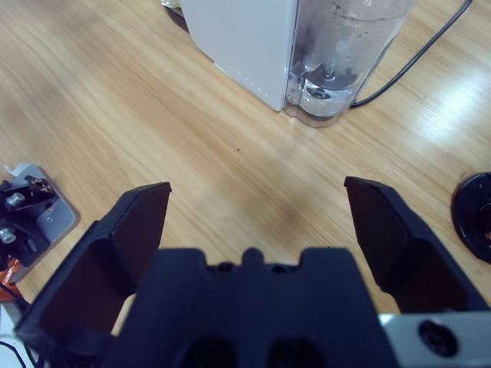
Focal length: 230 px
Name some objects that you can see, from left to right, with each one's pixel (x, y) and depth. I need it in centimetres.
1. white coffee machine: [311, 60]; 21.2 cm
2. black round object: [436, 336]; 4.6 cm
3. black round object: [471, 205]; 25.5 cm

